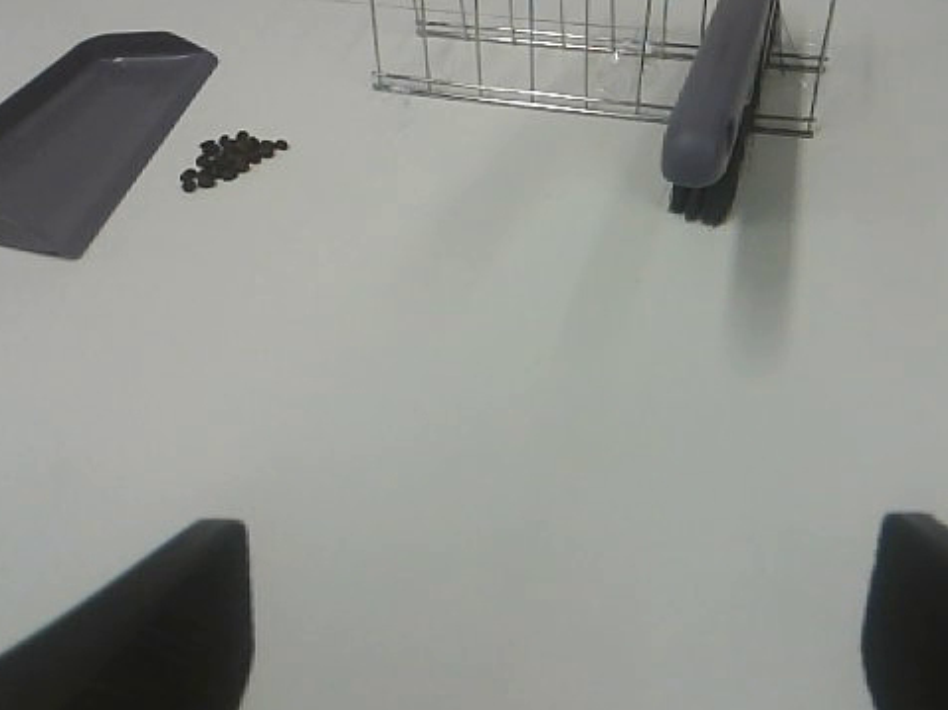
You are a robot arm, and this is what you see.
Work out how far the gripper fingertips are from the brush. [centimetres]
40.3 cm
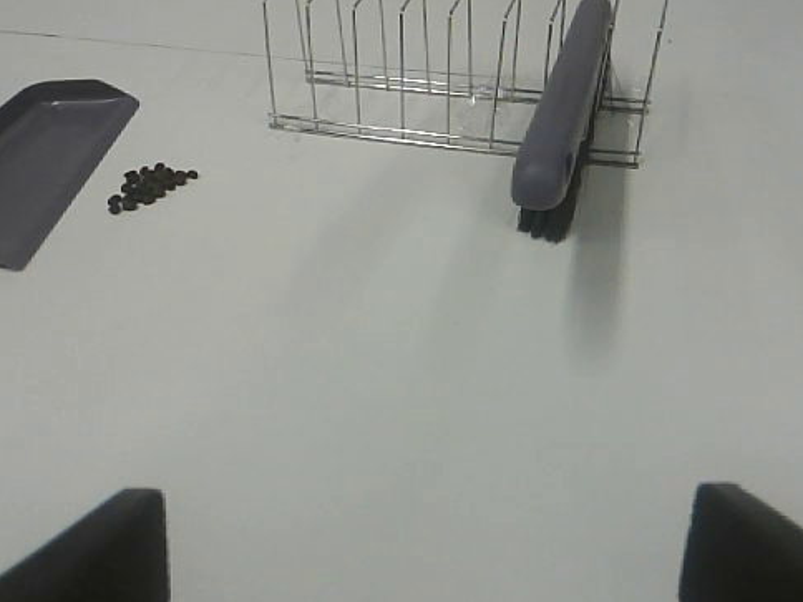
Work out how far the gripper fingertips are from the brush. [centimetres]
39.7 cm
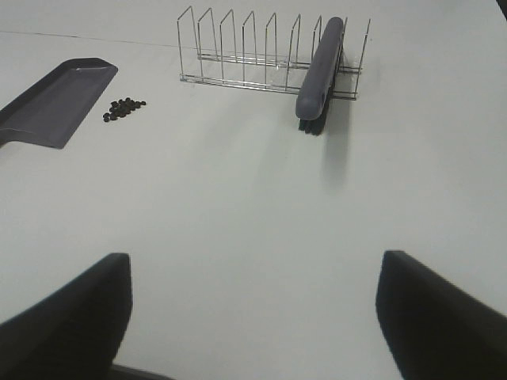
Work out how far the gripper fingertips are from the brush. [centimetres]
40.8 cm
